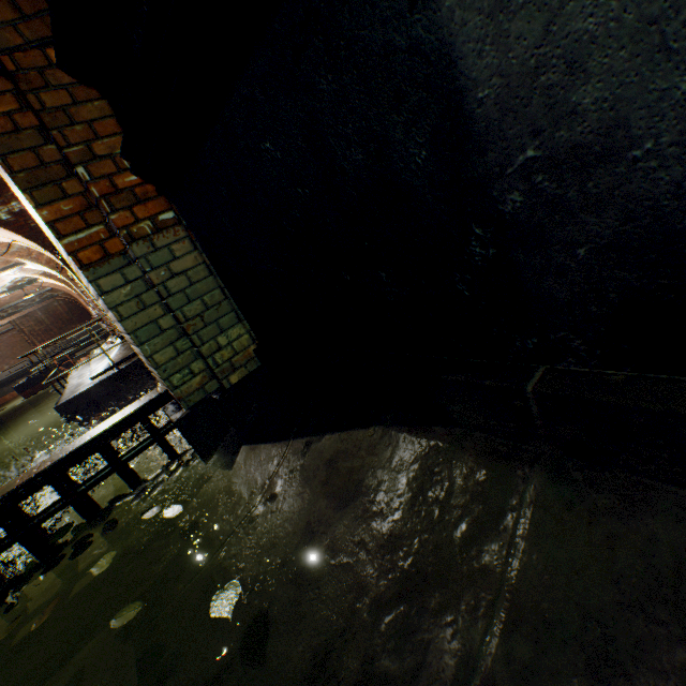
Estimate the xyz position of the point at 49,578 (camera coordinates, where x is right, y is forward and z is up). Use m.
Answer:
(-2.08, 2.44, -1.67)

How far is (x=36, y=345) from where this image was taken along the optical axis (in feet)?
92.6

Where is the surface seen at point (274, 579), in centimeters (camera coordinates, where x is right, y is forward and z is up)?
(-28, 140, -96)

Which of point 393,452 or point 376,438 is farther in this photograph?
point 376,438

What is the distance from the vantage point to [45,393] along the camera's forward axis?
2694 cm

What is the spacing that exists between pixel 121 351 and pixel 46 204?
949cm

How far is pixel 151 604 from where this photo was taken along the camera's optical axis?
1.64 meters

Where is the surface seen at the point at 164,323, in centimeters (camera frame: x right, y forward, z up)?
(-122, 235, 14)

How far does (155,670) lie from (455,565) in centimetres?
128

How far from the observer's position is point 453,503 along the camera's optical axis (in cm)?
110

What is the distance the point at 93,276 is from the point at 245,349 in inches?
40.5

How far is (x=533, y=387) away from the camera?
931 mm

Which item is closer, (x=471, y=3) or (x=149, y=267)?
(x=471, y=3)

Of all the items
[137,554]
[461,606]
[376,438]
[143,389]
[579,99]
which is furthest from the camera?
[143,389]

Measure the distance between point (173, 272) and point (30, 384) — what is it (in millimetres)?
33453

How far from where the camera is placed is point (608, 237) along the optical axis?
0.70m

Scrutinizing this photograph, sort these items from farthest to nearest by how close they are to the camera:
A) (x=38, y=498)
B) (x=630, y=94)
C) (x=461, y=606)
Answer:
(x=38, y=498) > (x=461, y=606) > (x=630, y=94)

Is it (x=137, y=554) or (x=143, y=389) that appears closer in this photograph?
(x=137, y=554)

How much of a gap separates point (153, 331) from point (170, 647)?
1705 mm

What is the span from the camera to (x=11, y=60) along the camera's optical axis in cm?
175

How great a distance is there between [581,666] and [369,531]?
0.68 m

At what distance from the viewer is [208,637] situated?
4.44ft

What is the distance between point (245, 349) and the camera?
253 centimetres
